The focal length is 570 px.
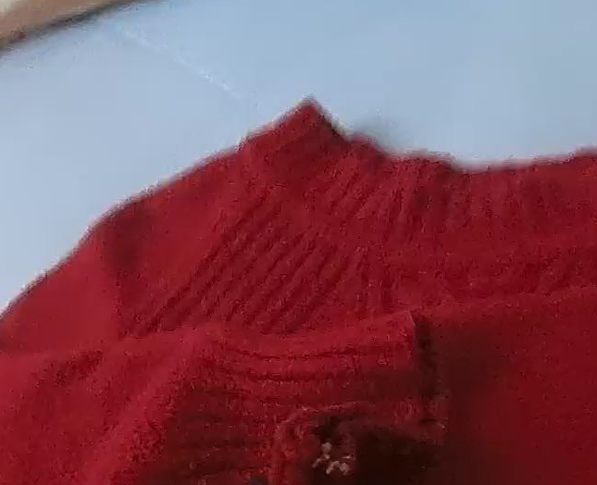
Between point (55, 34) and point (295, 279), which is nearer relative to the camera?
point (295, 279)

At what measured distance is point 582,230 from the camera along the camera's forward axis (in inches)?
6.30

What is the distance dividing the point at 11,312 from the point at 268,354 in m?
0.168

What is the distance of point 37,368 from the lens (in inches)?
7.09

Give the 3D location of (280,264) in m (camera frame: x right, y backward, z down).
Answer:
(-0.006, -0.194, 0.007)

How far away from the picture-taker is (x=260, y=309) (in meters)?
0.186

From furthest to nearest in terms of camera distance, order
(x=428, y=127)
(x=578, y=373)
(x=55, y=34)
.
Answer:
(x=55, y=34)
(x=428, y=127)
(x=578, y=373)

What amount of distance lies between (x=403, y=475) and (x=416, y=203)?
0.099m

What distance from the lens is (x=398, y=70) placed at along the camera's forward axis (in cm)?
25.8

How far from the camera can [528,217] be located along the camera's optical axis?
0.558 ft

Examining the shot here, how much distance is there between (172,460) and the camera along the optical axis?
0.434 feet

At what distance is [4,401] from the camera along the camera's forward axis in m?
0.173

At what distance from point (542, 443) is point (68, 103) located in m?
0.377

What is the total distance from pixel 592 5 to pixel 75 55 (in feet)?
1.279

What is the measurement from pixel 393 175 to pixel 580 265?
73 mm

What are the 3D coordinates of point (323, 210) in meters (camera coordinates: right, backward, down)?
(0.009, -0.201, -0.011)

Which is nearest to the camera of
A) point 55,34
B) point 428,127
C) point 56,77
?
point 428,127

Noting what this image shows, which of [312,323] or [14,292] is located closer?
[312,323]

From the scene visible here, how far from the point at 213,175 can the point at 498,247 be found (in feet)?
0.387

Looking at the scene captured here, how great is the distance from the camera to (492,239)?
6.71 inches

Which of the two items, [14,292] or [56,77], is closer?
[14,292]

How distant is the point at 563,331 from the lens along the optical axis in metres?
0.123

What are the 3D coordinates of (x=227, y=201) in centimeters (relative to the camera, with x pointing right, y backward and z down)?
(-2.7, -22.1, -1.6)
